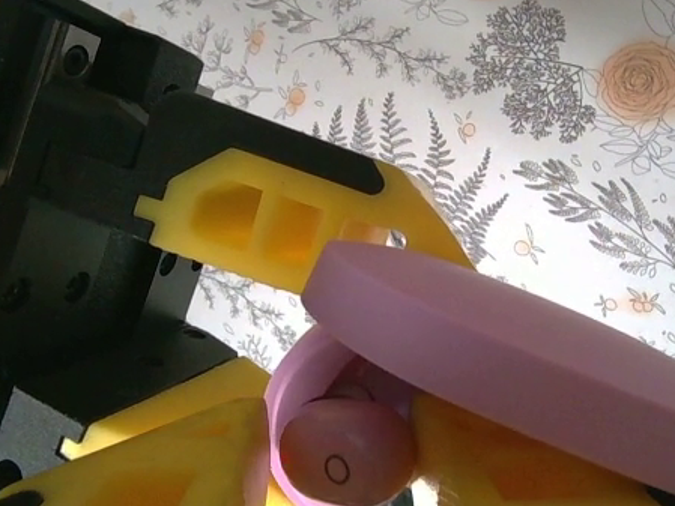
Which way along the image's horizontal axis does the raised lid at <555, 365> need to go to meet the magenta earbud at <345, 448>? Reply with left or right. left
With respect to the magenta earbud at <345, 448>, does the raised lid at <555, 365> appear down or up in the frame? up
